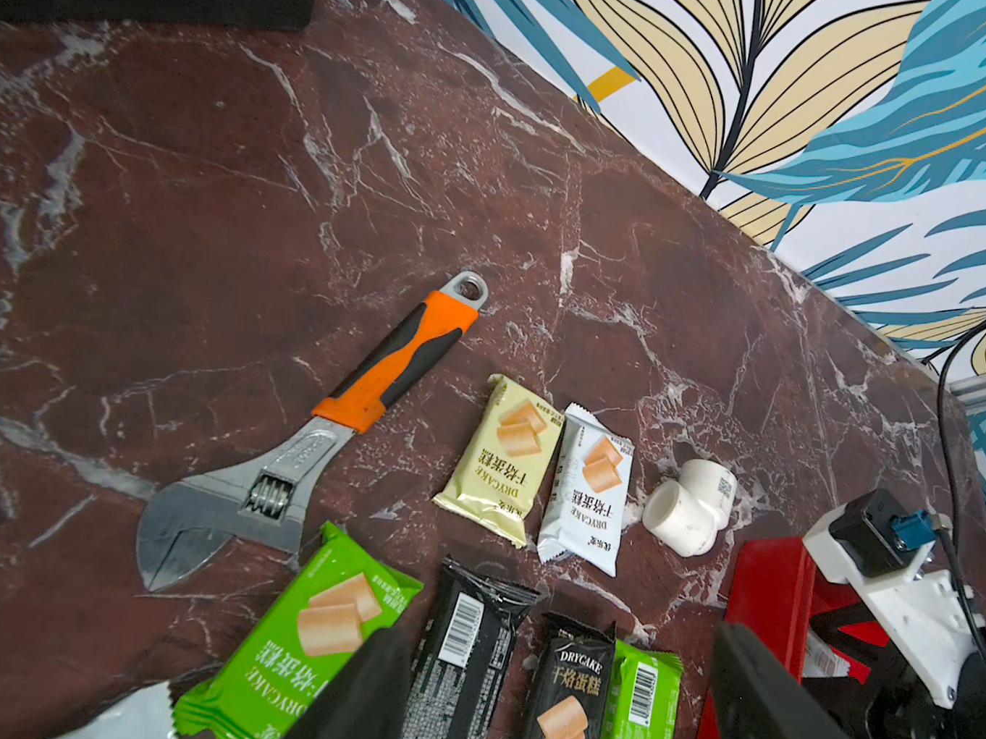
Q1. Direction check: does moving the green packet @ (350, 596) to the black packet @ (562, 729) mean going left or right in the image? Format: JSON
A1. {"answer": "right"}

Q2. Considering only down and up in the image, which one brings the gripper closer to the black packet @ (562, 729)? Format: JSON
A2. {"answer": "down"}

